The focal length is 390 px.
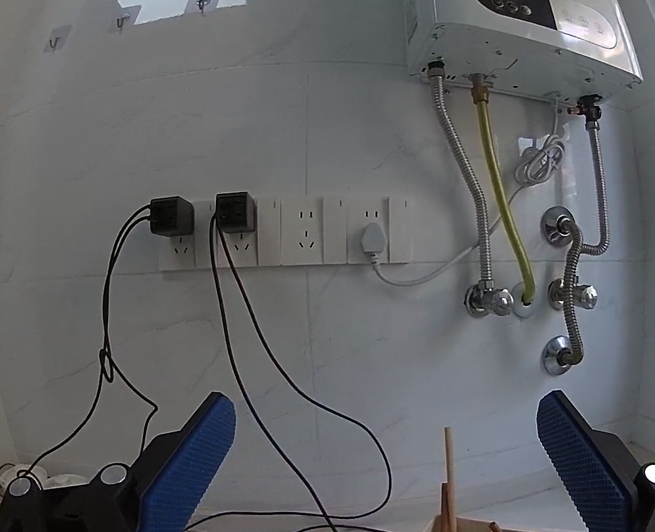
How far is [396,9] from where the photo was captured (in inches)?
20.70

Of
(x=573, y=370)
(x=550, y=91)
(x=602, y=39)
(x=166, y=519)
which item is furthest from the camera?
(x=573, y=370)

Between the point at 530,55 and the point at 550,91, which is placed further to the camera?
the point at 550,91

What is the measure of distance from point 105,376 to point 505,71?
28.37 inches

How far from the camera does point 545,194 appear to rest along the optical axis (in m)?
0.526

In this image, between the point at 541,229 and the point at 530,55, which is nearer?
the point at 530,55

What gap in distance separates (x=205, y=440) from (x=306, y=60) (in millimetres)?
552

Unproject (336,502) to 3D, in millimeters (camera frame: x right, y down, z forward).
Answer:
(3, 352, 502)

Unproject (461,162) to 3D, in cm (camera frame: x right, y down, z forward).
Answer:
(17.3, -14.0, 47.6)

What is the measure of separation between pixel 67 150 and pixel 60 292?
0.734ft

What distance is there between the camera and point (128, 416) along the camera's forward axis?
495 millimetres

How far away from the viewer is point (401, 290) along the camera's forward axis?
0.513 metres

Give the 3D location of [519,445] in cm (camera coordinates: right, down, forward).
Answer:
(30.2, 28.9, 51.5)

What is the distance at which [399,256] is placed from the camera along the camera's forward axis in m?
0.505

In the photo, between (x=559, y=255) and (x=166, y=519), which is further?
(x=559, y=255)

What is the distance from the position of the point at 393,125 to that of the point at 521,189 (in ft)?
0.704

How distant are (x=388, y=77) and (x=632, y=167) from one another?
0.485 meters

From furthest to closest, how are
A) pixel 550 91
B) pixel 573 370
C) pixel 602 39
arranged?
pixel 573 370 → pixel 550 91 → pixel 602 39

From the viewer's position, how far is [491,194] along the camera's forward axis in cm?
50.6

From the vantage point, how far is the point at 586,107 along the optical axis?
47.4 cm

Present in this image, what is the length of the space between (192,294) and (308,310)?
161mm

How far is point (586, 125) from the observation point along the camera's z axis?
18.95 inches

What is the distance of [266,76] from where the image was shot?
1.693 feet
